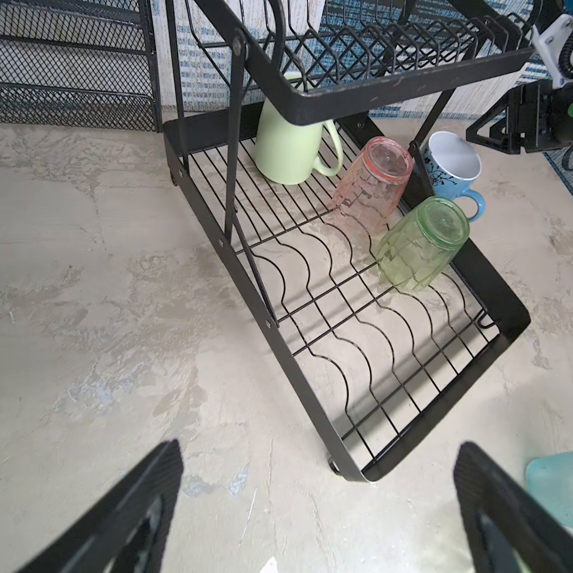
gripper opening for the pink tumbler near [368, 194]	7 centimeters
max dimension of the green tumbler near [419, 245]	12 centimeters
the green tumbler near [419, 245] span across	7 centimeters
